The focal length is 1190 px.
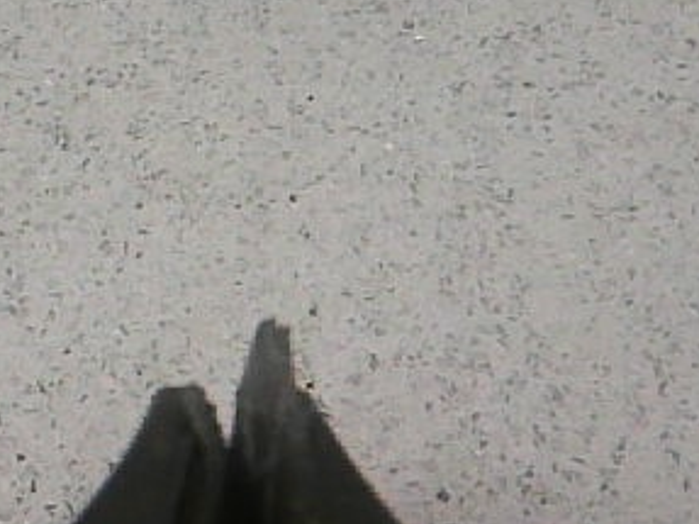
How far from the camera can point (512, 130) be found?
0.330 metres

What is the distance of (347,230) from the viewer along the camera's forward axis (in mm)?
314

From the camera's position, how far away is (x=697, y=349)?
0.997ft

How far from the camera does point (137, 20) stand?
1.123ft

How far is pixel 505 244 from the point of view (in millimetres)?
314

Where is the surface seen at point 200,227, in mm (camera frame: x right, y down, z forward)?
(-39, -9, 312)

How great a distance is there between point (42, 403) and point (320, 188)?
0.300 feet

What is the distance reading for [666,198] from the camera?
322mm

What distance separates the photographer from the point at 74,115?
326 millimetres

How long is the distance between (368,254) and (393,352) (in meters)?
0.027

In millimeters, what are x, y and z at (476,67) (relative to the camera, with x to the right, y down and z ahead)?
(36, -55, 339)

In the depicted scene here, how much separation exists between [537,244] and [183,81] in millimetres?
107

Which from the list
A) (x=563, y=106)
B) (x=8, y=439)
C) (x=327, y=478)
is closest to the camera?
(x=327, y=478)

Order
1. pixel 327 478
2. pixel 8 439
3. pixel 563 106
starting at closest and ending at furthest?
pixel 327 478
pixel 8 439
pixel 563 106

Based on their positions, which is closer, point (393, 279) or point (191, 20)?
point (393, 279)

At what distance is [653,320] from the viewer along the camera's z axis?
1.006 ft

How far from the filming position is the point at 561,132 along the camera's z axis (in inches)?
13.00

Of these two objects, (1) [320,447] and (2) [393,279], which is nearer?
(1) [320,447]

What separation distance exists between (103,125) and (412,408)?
11.5 cm

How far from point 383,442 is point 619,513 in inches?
2.19

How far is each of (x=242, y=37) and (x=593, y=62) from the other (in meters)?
0.099

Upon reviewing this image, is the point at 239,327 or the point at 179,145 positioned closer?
the point at 239,327

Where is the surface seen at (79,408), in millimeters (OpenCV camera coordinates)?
(-66, 36, 289)
